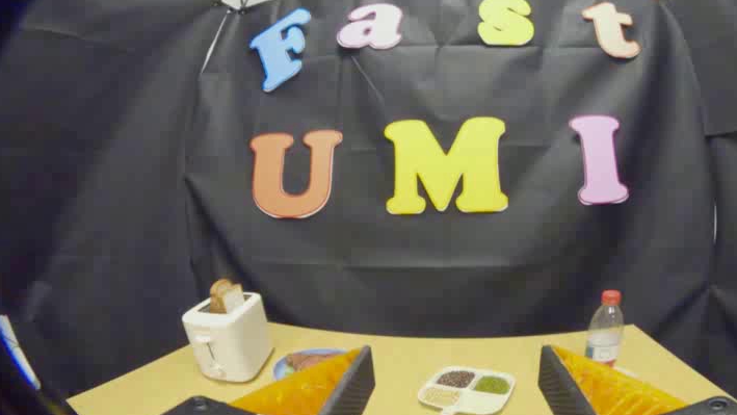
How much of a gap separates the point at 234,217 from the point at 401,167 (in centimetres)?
57.0

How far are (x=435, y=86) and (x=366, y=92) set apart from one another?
205mm

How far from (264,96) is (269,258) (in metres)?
0.596

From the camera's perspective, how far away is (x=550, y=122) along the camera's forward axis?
2.689ft

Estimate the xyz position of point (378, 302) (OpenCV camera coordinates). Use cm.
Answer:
(1.9, 31.0, 93.7)

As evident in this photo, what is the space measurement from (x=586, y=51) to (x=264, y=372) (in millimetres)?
1323

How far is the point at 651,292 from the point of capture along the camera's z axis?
0.701m

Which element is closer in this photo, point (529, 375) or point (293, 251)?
point (529, 375)

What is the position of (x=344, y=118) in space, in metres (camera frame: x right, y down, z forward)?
(-0.083, -0.300, 0.971)

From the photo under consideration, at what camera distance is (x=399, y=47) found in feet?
3.053

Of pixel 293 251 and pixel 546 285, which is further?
pixel 293 251

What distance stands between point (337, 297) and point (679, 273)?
105.4 cm

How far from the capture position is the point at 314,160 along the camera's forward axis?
991 millimetres

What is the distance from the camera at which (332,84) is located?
3.232 ft

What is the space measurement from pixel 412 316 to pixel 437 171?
480mm

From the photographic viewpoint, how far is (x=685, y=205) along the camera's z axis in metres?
0.647

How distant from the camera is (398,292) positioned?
924 mm

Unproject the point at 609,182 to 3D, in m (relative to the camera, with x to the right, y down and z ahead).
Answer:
(0.670, -0.084, 0.766)

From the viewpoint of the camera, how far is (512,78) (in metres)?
0.848

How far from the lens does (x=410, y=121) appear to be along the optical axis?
36.34 inches
